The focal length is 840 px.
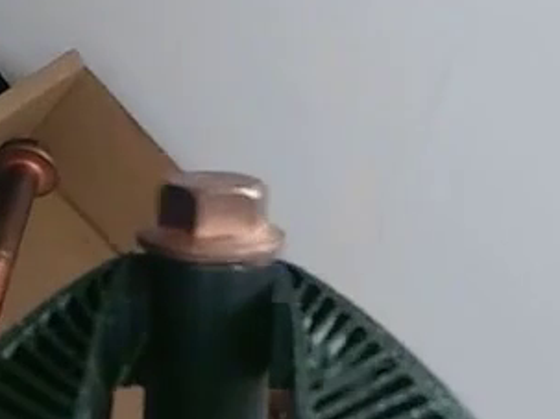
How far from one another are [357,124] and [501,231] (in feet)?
0.193

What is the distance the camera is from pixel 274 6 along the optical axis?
10.48 inches

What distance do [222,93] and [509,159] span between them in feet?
0.311

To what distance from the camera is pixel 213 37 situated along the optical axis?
0.272 m

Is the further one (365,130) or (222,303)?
(365,130)

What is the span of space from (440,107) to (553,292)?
73 millimetres

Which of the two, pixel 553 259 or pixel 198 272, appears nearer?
pixel 198 272

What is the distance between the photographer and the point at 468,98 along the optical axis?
0.269 m

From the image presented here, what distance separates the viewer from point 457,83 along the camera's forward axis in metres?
0.268

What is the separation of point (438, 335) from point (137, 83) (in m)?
0.135

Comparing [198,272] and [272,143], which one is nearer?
[198,272]

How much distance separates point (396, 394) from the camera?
10.2 cm

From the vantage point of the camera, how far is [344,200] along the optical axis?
287 millimetres

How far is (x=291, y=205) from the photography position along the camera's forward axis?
29.0cm

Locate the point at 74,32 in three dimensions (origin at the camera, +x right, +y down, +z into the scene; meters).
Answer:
(-0.069, -0.060, 0.276)

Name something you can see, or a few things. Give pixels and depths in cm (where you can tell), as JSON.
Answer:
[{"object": "copper bolt", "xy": [215, 213]}, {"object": "black sleeve", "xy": [211, 377], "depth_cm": 12.6}]

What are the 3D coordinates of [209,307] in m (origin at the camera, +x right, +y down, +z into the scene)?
(-0.010, 0.014, 0.124)

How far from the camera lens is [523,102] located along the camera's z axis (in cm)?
26.7
